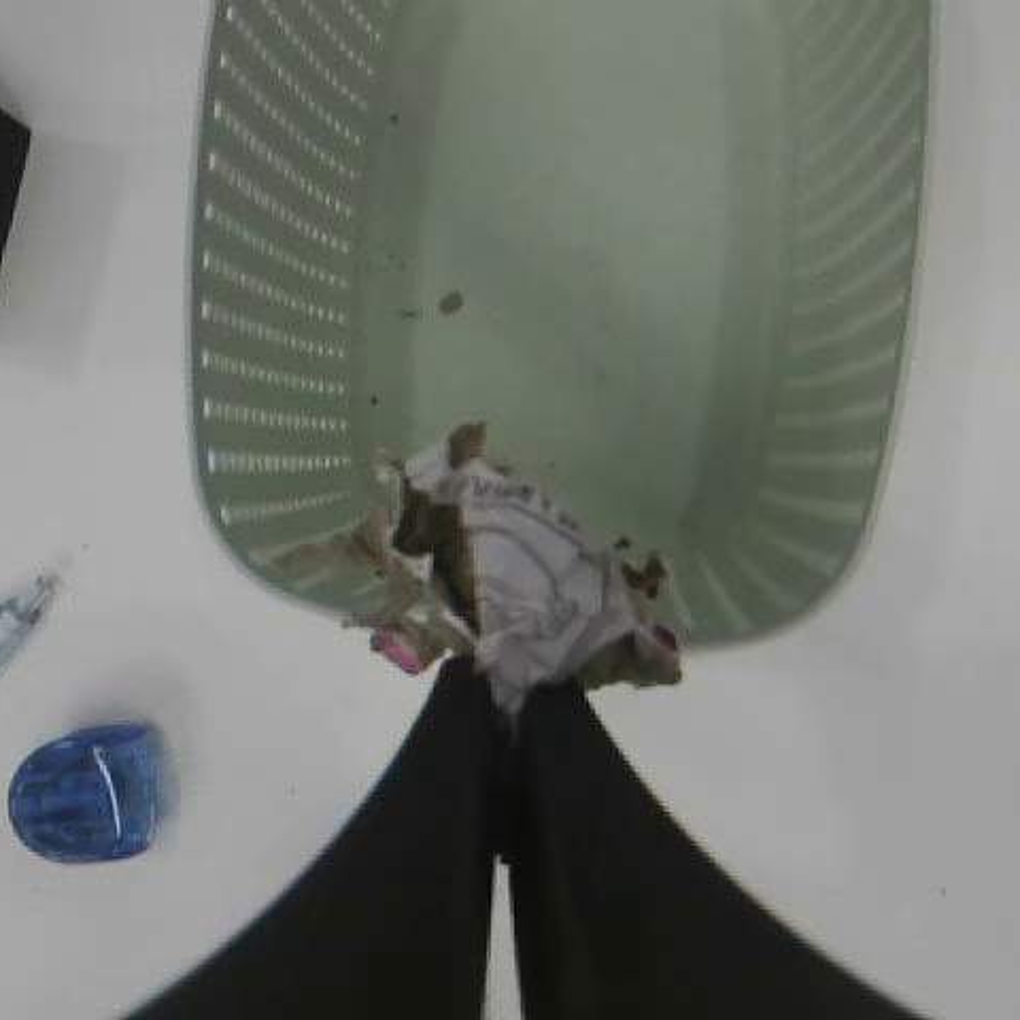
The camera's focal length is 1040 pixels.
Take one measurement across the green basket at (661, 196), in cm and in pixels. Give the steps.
True size ≈ 15.6 cm
Opposite edges: (192, 323), (906, 323)
Size in pixels = 906 - 192 = 714 px
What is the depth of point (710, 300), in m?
0.31
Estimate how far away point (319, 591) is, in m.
0.23
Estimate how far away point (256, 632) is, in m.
0.32
